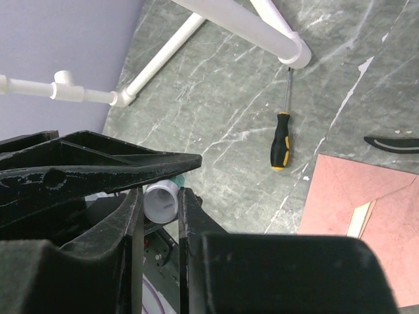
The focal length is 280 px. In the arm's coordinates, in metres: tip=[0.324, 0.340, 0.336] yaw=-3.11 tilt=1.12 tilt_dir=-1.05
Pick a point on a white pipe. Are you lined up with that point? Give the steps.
White pipe: pixel (241, 26)
Where the gripper would land if lowered straight down: (343, 177)
Gap right in the image: about -0.044 m
Gap up in the image: about 0.158 m
Image right, in the arm's axes = (cos(yaw), sin(yaw)) = (cos(-3.11), sin(-3.11)) = (-1.000, -0.032)
Image up, in the arm's axes = (-sin(yaw), cos(yaw)) = (0.032, -1.000)
Move = gap right * image right + gap up * image up = -0.044 * (-1.000, -0.032) + 0.158 * (0.032, -1.000) = (0.049, -0.157) m
Target = tip + move = (0.324, 0.340) + (0.049, -0.157) = (0.373, 0.183) m
Length of the move = sqrt(0.049^2 + (-0.157)^2) = 0.164 m
Lined up (within 0.02 m)? 0.164 >= 0.02, so no
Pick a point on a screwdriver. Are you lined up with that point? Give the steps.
Screwdriver: pixel (281, 140)
Where the gripper would land if lowered straight down: (343, 177)
Gap right in the image: about -0.075 m
Gap up in the image: about 0.053 m
Image right, in the arm's axes = (cos(yaw), sin(yaw)) = (cos(-3.11), sin(-3.11)) = (-1.000, -0.032)
Image up, in the arm's axes = (-sin(yaw), cos(yaw)) = (0.032, -1.000)
Move = gap right * image right + gap up * image up = -0.075 * (-1.000, -0.032) + 0.053 * (0.032, -1.000) = (0.077, -0.051) m
Target = tip + move = (0.324, 0.340) + (0.077, -0.051) = (0.401, 0.289) m
Length of the move = sqrt(0.077^2 + (-0.051)^2) = 0.092 m
Lined up (within 0.02 m)? 0.092 >= 0.02, so no
